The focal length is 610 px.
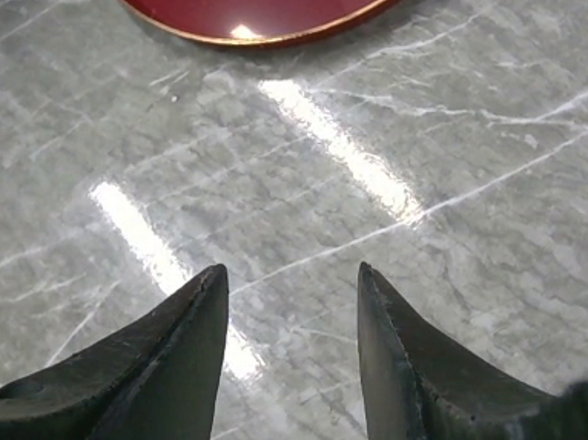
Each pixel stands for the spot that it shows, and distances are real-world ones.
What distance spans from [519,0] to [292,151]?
0.547 feet

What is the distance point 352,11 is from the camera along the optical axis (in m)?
0.383

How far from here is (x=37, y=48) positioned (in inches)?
17.80

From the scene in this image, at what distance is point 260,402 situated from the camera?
35.4 centimetres

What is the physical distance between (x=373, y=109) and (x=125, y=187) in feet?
0.567

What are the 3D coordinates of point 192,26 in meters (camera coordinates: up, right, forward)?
(0.133, -0.069, 0.413)

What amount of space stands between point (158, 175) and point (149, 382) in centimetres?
33.0

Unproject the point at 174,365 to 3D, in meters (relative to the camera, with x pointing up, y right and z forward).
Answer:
(-0.023, -0.019, 0.097)

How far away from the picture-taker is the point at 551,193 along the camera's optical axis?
33.4 centimetres

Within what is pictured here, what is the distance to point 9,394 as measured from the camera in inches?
2.96

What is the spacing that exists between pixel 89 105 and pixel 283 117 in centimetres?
14.5

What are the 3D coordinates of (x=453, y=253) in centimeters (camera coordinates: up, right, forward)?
(-1.9, 9.1, 34.1)

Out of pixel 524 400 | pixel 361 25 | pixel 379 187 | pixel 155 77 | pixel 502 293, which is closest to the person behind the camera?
pixel 524 400

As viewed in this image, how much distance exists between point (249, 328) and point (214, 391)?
0.761 feet

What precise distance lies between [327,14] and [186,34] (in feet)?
0.302

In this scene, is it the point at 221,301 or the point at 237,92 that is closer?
the point at 221,301

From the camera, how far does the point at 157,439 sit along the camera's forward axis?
89mm

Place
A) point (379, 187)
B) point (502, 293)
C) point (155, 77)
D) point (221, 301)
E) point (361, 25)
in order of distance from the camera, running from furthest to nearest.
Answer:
1. point (155, 77)
2. point (361, 25)
3. point (379, 187)
4. point (502, 293)
5. point (221, 301)

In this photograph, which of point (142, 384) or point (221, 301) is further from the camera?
point (221, 301)

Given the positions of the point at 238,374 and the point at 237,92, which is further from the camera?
the point at 237,92

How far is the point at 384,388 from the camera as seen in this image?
0.094 metres

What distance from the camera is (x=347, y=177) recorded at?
367 mm

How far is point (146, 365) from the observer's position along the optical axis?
8.7 centimetres
